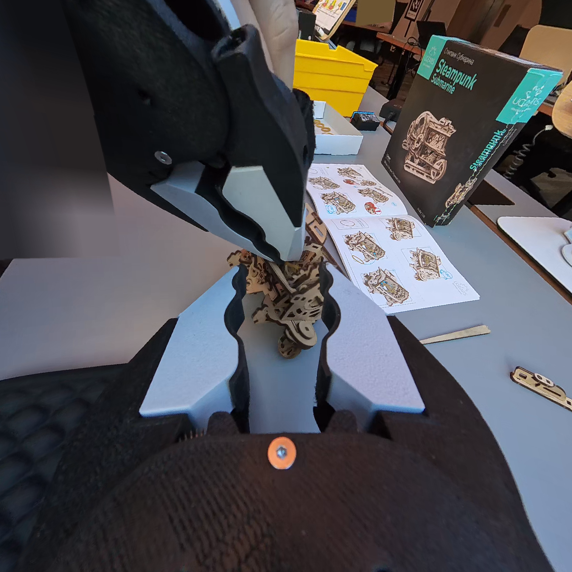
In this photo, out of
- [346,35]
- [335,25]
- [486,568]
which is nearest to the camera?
[486,568]

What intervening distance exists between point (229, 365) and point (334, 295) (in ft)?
0.175

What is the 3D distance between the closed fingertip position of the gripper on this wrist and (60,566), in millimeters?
133

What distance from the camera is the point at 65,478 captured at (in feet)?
0.164

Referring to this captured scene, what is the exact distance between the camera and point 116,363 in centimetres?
17.6

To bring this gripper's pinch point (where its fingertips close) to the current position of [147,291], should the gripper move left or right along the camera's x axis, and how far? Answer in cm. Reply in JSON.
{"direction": "left", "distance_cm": 12.3}

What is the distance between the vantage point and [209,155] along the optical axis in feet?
0.258

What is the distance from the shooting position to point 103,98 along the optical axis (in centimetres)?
6.7

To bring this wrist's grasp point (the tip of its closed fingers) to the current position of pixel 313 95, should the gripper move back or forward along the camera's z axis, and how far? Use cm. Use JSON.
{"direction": "forward", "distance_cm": 38.6}

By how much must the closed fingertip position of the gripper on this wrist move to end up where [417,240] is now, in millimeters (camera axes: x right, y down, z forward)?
(173, -46, 158)

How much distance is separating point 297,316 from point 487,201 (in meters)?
0.455

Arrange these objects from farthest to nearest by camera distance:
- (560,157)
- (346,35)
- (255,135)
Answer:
(346,35) → (560,157) → (255,135)

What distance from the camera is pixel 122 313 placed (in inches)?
7.88

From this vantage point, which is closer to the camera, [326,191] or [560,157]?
[326,191]

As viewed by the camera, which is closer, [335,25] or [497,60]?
[497,60]

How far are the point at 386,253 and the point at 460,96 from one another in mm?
203

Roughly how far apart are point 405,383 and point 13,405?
0.671 feet

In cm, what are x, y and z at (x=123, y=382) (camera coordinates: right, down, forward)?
(-4.7, 2.8, 6.9)

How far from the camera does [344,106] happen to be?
57.6cm

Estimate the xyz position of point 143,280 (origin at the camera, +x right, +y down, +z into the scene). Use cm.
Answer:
(-13.3, -0.5, 22.3)

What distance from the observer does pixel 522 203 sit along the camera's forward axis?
43.3 centimetres

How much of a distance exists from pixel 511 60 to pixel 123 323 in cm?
42.7

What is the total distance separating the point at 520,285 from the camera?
0.954 ft

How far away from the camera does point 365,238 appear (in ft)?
0.979

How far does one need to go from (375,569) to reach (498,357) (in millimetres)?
263

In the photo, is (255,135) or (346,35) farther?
(346,35)

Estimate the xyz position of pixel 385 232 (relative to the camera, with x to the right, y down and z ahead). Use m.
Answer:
(0.129, -0.070, 0.311)
